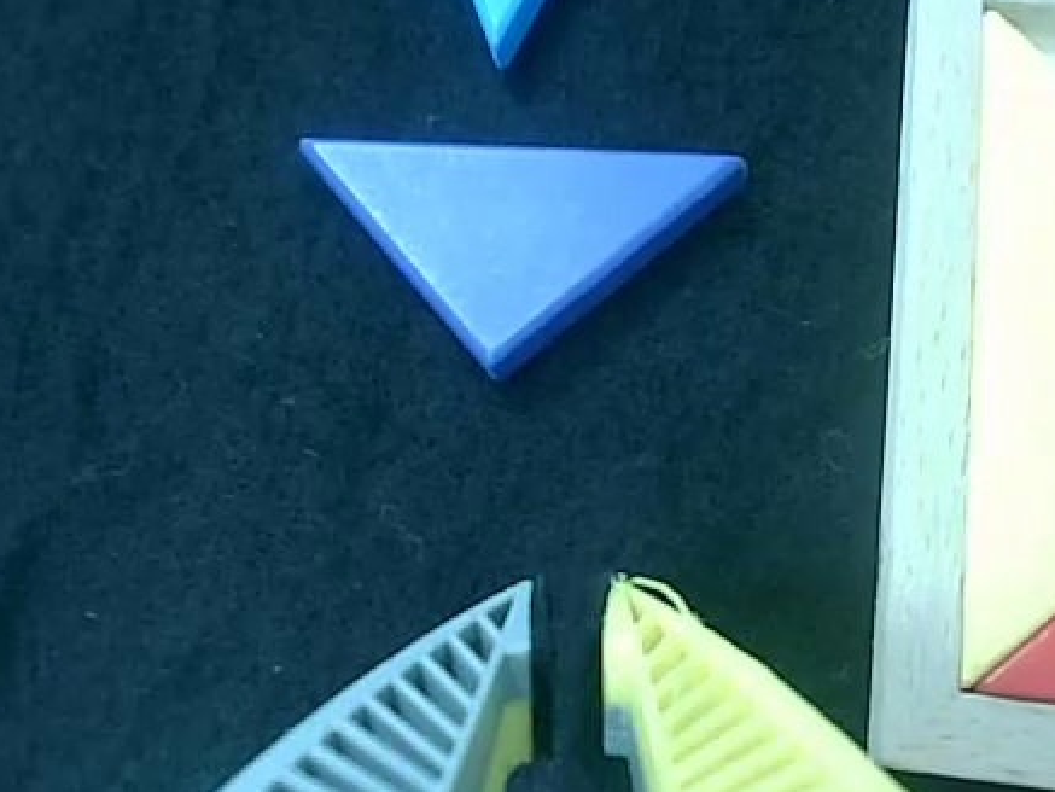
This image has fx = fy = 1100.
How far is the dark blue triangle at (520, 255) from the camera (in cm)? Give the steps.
Actual span ≈ 3.1 cm
Edges: (517, 366), (524, 149)
Span in pixels = √((524 − 517)² + (366 − 149)²) = 217 px
Depth = focal length × actual span ÷ span in pixels = 1100 × 3.1 ÷ 217 = 15.7 cm
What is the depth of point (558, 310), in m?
0.152
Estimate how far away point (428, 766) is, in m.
0.100
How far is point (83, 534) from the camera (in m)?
0.158
